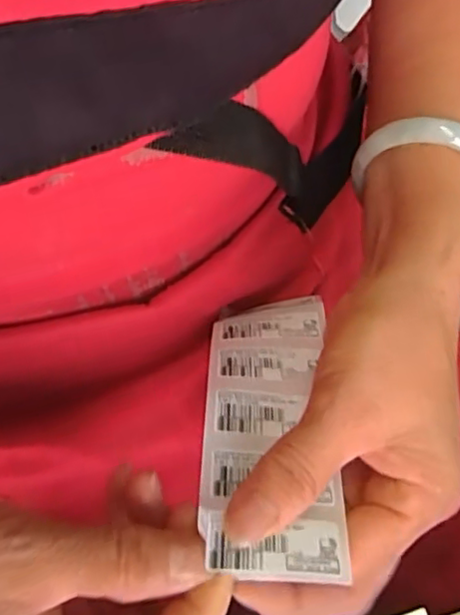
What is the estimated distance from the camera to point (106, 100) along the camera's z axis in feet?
0.629

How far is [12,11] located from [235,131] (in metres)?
0.094

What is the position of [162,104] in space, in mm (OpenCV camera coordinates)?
(-22, -66, 204)

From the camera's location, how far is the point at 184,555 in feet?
0.656

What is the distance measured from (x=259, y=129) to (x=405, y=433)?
130 millimetres

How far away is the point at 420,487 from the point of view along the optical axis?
20.8cm

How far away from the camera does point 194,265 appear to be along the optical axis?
0.913ft

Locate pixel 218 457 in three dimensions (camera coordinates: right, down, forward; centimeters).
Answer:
(-0.4, 5.5, 22.5)

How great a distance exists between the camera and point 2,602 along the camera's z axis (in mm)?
178

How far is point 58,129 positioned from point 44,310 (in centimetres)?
8.6

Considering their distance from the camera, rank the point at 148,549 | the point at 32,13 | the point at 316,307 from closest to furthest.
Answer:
the point at 32,13 → the point at 148,549 → the point at 316,307

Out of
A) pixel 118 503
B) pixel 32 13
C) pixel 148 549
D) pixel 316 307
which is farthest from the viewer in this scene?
pixel 316 307

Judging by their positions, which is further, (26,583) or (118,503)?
(118,503)

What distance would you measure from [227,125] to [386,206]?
0.080 meters

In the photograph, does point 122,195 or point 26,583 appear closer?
point 26,583

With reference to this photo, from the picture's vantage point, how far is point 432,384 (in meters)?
0.212

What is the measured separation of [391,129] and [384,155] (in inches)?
0.46

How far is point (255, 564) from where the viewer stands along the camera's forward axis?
0.198 m

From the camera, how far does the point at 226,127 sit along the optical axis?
0.234 m

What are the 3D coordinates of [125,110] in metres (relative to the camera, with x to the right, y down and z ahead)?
(-0.033, -0.062, 0.198)

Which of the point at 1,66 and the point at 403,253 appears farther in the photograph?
the point at 403,253

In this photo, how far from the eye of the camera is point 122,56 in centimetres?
18.5

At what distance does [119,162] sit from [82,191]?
17mm
